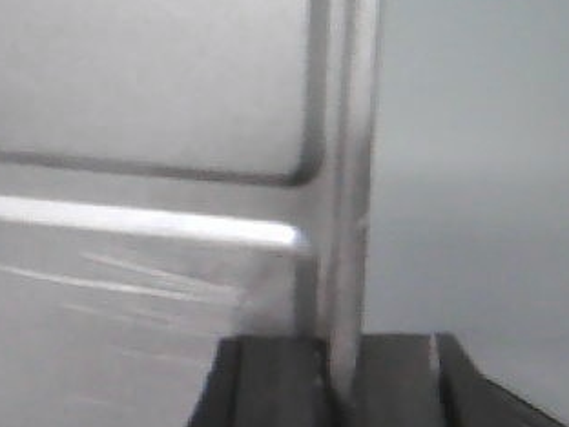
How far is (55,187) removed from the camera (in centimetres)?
12.9

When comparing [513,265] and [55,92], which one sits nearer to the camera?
[55,92]

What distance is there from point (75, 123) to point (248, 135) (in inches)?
0.98

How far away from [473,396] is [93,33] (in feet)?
0.215

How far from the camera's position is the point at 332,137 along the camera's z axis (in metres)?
0.115

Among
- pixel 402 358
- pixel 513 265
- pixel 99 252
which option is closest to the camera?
pixel 402 358

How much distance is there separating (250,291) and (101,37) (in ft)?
0.129

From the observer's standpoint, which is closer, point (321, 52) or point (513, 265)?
point (321, 52)

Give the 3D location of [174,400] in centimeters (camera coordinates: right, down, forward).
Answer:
(-1.6, 2.7, 13.5)

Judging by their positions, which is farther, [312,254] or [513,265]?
[513,265]

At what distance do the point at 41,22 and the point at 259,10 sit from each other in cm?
2.9

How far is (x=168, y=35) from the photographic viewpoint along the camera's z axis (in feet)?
0.381

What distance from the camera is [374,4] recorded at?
11.0 centimetres

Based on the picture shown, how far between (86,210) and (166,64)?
1.00 inches

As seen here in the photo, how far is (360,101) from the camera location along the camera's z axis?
11.3 cm

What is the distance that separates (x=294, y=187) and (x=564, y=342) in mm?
886

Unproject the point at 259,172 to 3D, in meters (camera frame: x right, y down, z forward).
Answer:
(-0.003, -0.005, 0.119)

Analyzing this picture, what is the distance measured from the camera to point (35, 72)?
124mm

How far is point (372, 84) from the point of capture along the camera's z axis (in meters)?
0.113

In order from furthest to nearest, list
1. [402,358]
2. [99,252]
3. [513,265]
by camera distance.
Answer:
[513,265], [99,252], [402,358]

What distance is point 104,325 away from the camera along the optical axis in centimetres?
13.5

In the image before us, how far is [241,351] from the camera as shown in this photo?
4.28 inches

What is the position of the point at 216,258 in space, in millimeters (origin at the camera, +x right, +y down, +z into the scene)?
(-9, 6, 125)
